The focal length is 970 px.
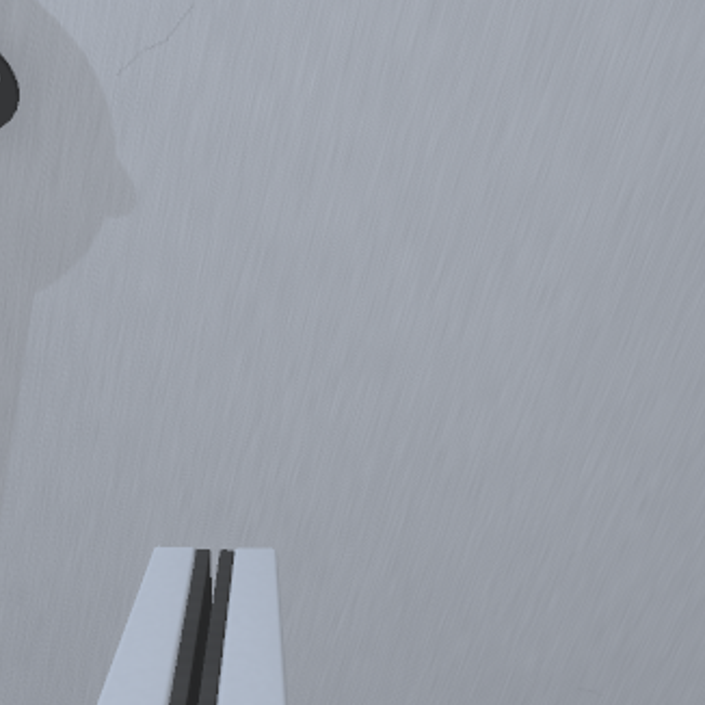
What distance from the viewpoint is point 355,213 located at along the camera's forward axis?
27.3cm

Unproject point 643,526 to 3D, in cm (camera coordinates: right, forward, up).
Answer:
(9.2, 31.6, -5.5)

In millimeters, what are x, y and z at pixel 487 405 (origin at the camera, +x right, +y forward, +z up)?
(41, 297, -16)

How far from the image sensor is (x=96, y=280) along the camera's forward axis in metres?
0.278

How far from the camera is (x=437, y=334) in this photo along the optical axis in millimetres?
288

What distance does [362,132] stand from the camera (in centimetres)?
26.4

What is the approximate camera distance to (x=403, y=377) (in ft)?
0.961

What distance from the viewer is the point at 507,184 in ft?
0.888

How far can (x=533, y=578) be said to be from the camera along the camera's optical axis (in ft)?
1.057

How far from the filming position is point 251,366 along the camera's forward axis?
0.952 feet

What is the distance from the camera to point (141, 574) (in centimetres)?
31.8
